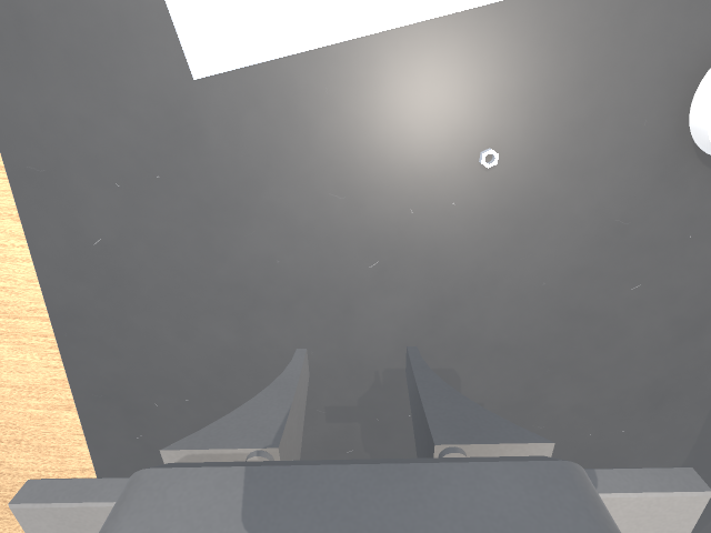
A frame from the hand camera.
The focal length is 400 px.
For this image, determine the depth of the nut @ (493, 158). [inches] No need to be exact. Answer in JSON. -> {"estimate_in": 13}
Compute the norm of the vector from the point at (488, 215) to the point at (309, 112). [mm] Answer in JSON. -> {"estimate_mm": 174}
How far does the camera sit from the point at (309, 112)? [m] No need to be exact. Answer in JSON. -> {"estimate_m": 0.31}
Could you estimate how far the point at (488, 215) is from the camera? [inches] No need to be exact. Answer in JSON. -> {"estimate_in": 14}
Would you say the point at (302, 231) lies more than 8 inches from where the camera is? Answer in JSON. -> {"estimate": true}
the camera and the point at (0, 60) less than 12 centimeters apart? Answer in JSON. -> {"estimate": false}
